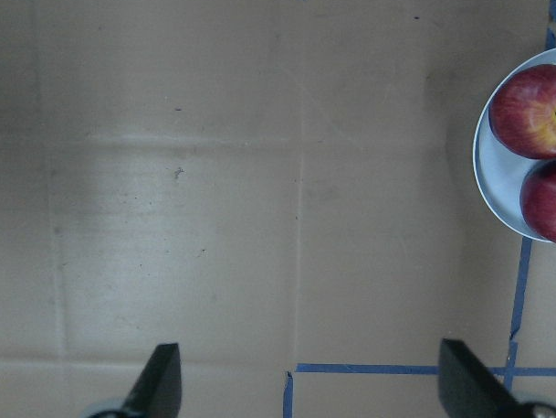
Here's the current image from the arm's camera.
### Specify the displacement of the fingertips to the plate near 502,170, resolved along the gripper's left-right, up-down and forward-back axes.
A. 20.7 centimetres right, 6.2 centimetres up and 25.5 centimetres forward B. 20.7 centimetres left, 6.2 centimetres down and 25.5 centimetres forward C. 20.7 centimetres left, 6.2 centimetres up and 25.5 centimetres forward D. 20.7 centimetres right, 6.2 centimetres down and 25.5 centimetres forward
A.

### Specify the displacement of the fingertips to the apple near 528,106, resolved along the gripper's left-right, up-down and forward-back axes.
A. 19.0 centimetres left, 11.5 centimetres up and 18.9 centimetres forward B. 19.0 centimetres left, 11.5 centimetres down and 18.9 centimetres forward C. 19.0 centimetres right, 11.5 centimetres down and 18.9 centimetres forward D. 19.0 centimetres right, 11.5 centimetres up and 18.9 centimetres forward
D.

